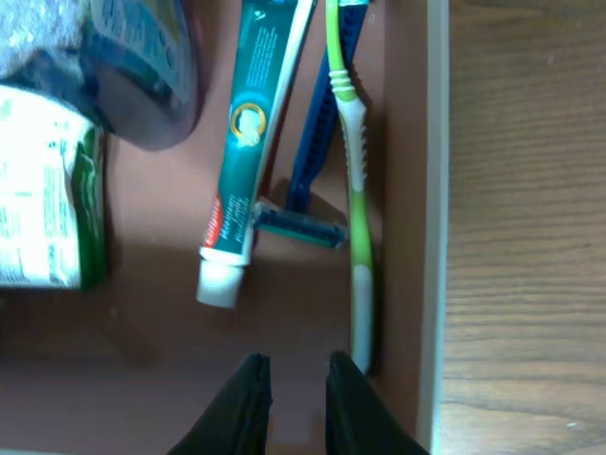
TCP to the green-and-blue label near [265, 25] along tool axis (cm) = 12
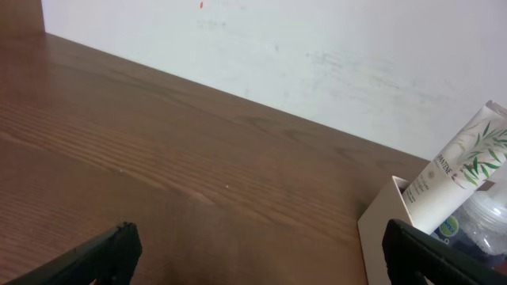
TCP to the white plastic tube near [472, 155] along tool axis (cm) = 14
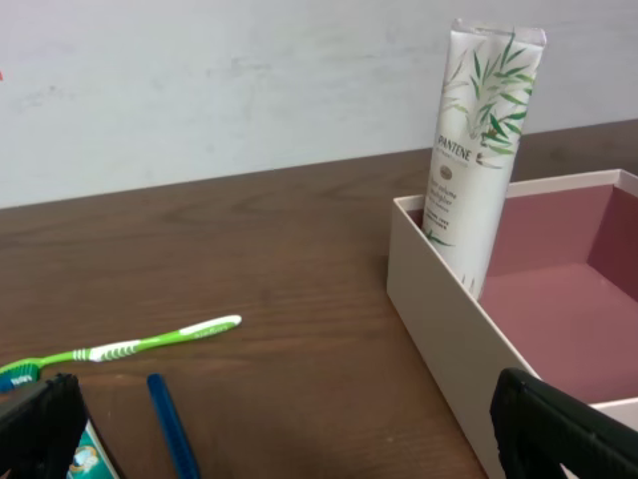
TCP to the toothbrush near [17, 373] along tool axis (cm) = 17
